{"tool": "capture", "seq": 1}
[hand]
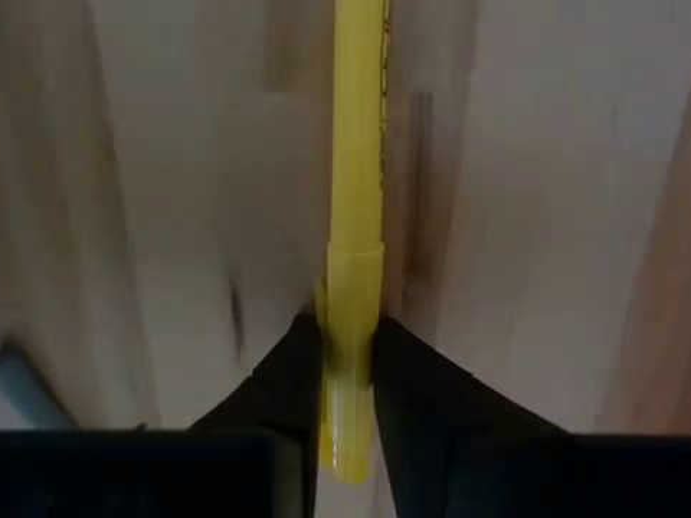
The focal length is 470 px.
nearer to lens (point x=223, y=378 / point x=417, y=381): Point x=417, y=381.
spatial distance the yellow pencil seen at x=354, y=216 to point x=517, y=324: 48 mm.
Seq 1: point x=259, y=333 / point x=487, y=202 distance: 56 mm.
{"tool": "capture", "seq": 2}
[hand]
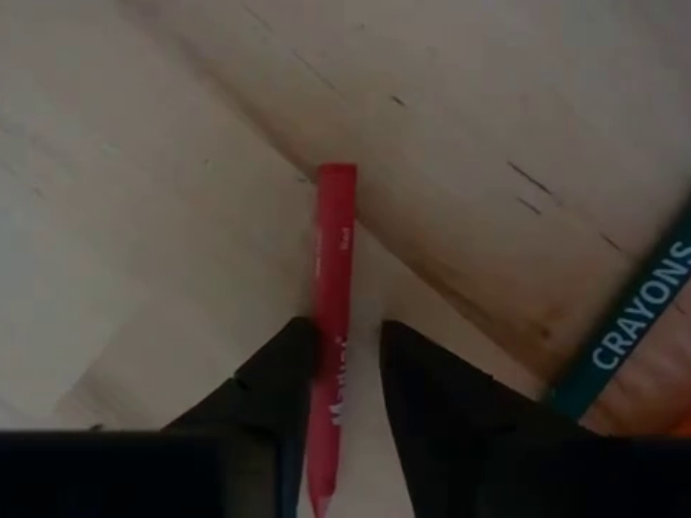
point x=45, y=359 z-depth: 105 mm.
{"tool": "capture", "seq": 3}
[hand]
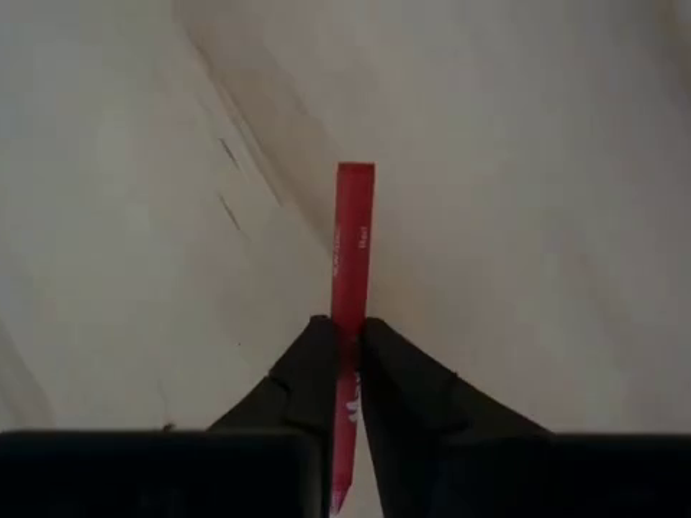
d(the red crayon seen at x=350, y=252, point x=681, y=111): 136 mm.
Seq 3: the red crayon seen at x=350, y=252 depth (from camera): 102 mm.
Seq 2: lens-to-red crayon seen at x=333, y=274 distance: 98 mm.
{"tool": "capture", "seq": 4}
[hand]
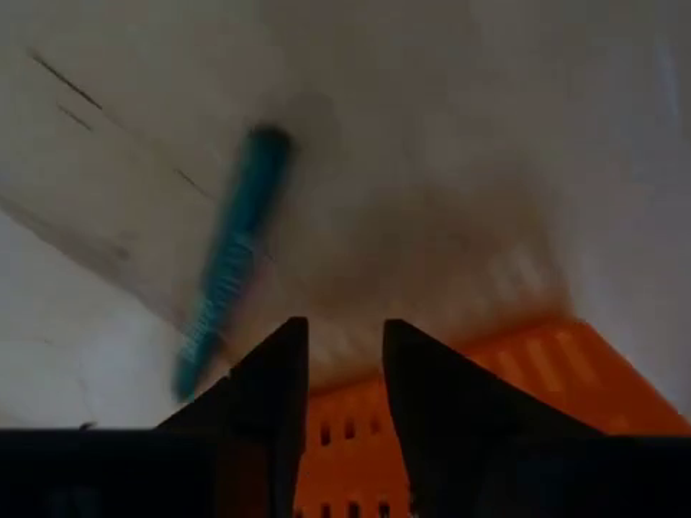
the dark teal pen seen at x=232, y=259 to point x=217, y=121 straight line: 30 mm.
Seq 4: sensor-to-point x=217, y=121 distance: 80 mm.
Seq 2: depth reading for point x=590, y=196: 102 mm.
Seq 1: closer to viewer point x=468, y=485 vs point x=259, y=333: Point x=468, y=485.
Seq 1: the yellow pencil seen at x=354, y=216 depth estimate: 88 mm.
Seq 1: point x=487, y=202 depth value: 96 mm.
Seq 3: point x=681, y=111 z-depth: 163 mm.
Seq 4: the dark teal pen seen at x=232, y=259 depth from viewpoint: 98 mm.
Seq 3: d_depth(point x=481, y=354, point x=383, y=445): 81 mm.
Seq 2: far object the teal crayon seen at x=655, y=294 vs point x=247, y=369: The teal crayon seen at x=655, y=294.
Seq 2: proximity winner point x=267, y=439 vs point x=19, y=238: Point x=267, y=439.
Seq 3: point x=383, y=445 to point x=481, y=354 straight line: 91 mm.
